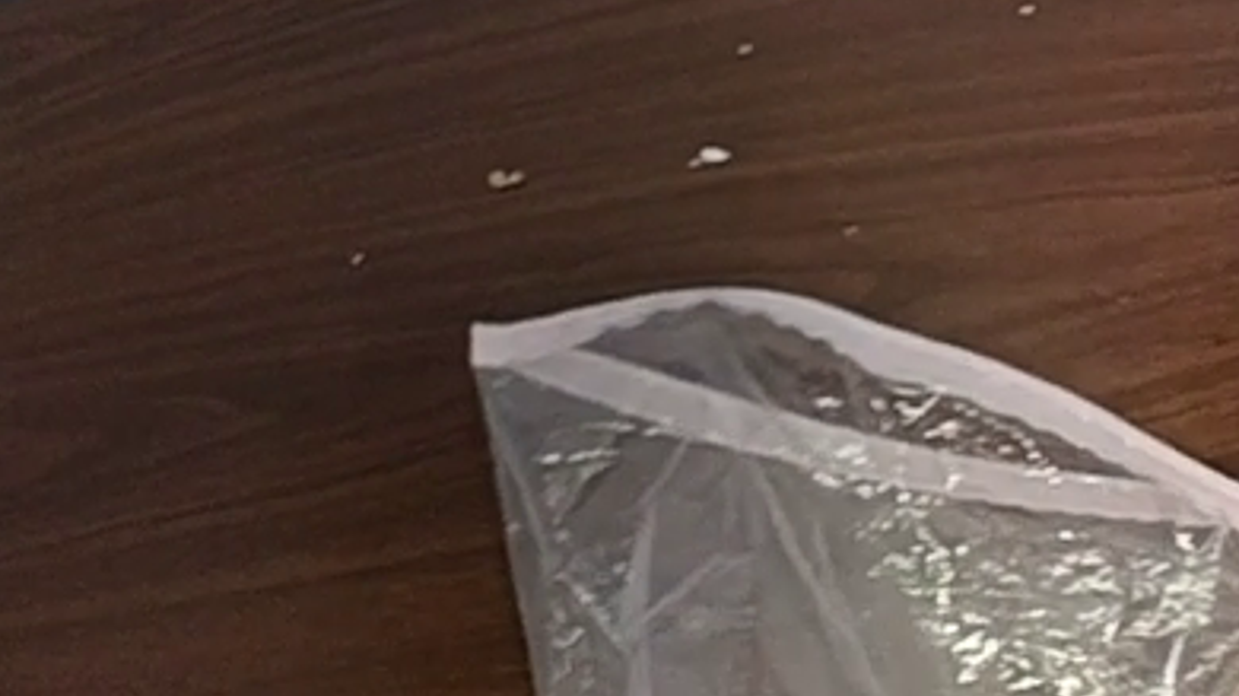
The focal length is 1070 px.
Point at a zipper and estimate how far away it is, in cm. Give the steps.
Position in the image: (891, 421)
Opposite edges: (883, 480), (916, 337)
Apparent size = √((916 - 883)² + (480 - 337)²) = 147 px
Real size ≈ 4.0 cm
Distance from the camera = focal length × real size / apparent size = 1070 × 4.0 / 147 = 29.1 cm
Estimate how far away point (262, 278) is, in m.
0.35
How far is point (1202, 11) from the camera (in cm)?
39.1
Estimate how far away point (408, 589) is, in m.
0.30
